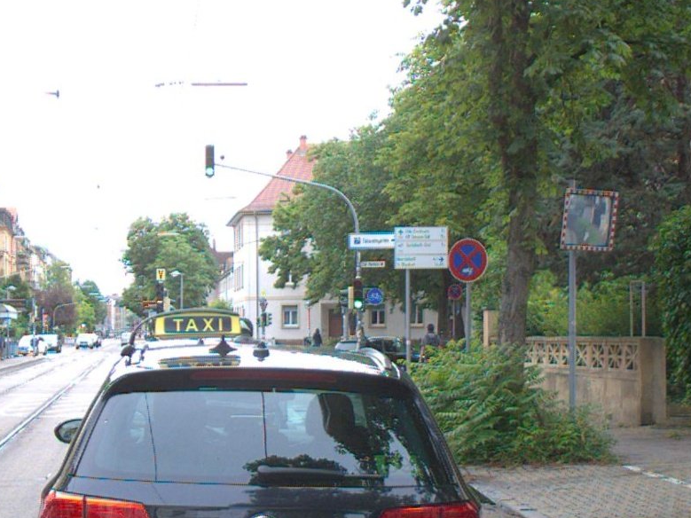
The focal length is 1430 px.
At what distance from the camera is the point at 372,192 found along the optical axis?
57144 millimetres

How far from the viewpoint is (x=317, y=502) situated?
469cm

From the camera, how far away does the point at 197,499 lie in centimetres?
466

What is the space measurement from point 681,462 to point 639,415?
290 inches

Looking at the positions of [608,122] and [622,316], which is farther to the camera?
[622,316]

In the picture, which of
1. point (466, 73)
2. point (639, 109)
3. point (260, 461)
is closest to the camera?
point (260, 461)

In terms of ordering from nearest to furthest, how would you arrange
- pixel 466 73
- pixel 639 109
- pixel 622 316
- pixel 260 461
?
pixel 260 461 → pixel 466 73 → pixel 639 109 → pixel 622 316

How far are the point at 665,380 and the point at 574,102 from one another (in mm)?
4914

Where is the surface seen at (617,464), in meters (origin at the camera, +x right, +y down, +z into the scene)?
(3.25, 2.35, 17.41)

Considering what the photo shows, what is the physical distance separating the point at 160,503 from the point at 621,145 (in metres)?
19.1

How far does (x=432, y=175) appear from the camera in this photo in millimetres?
46882

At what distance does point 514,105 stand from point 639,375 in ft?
21.9

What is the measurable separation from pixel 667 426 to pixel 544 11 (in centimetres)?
919

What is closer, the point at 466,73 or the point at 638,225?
the point at 466,73

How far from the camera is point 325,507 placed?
4.76 metres

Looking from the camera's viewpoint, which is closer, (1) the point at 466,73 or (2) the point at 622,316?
(1) the point at 466,73

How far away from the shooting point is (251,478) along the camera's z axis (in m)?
4.71

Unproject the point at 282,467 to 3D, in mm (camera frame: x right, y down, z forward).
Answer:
(-208, 657, 4704)

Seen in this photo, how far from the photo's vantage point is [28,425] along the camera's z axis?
23.8m

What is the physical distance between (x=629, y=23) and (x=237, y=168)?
20101 millimetres

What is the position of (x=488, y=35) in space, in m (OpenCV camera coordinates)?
(1.80, -2.73, 18.74)

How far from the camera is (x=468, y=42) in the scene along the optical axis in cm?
1902

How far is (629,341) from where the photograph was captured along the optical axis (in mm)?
24963
